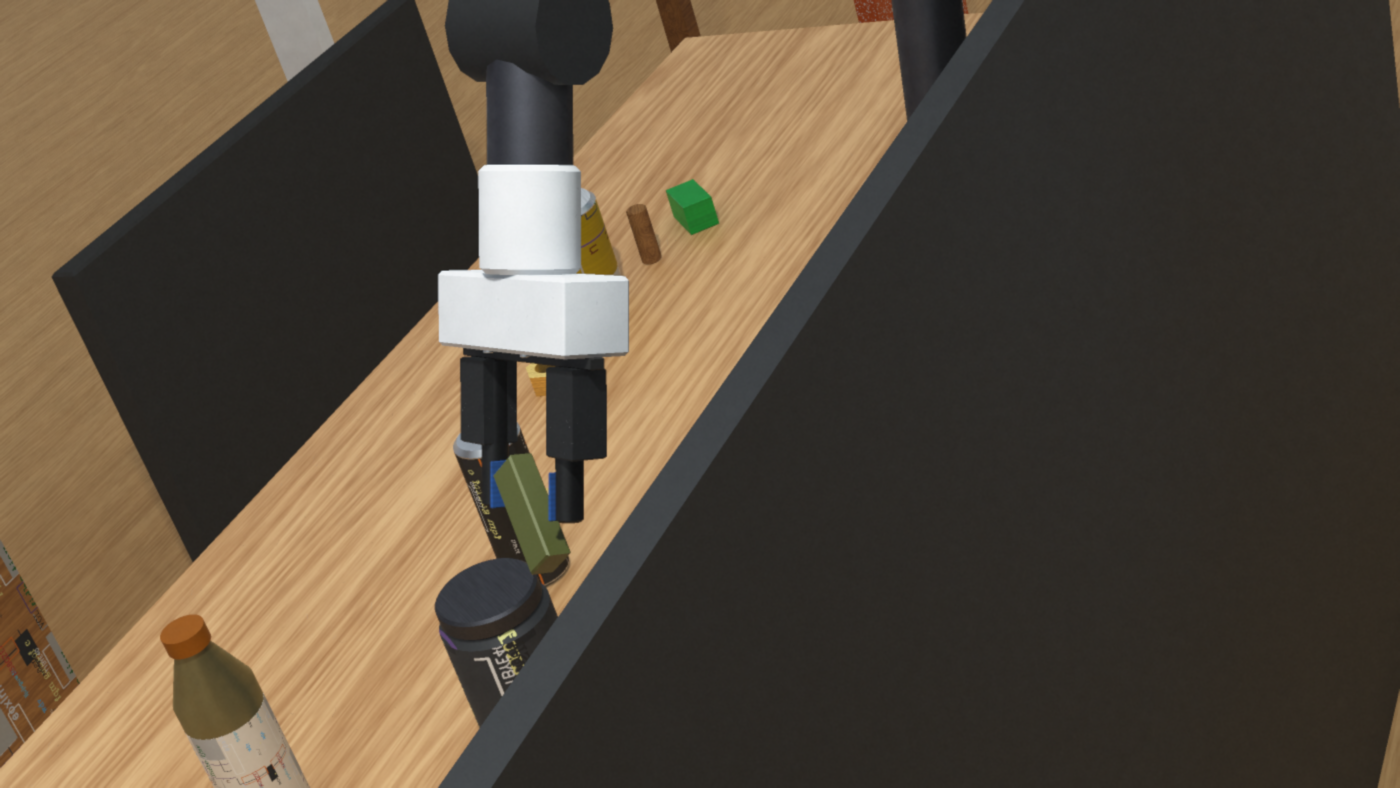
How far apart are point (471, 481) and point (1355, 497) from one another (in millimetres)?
943

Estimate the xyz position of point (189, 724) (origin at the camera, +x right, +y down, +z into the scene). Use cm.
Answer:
(-33.6, 21.8, 131.6)

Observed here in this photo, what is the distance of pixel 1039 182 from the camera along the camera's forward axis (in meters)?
1.138

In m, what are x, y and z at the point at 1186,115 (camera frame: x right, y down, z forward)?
(0.343, -0.196, 1.410)

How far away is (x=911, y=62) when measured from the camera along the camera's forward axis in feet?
4.182

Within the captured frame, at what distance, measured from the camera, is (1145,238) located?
1324mm

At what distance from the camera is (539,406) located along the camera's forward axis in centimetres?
179.4

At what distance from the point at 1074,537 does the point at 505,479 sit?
0.365 metres

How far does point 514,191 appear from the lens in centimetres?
99.7

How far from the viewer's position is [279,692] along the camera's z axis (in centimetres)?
152.8

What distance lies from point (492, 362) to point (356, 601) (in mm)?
608

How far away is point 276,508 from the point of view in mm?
1766

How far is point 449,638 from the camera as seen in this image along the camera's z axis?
131.3cm

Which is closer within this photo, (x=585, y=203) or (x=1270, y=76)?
(x=1270, y=76)

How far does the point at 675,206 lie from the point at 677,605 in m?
1.275

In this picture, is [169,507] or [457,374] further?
[169,507]

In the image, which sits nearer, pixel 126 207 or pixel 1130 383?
pixel 1130 383
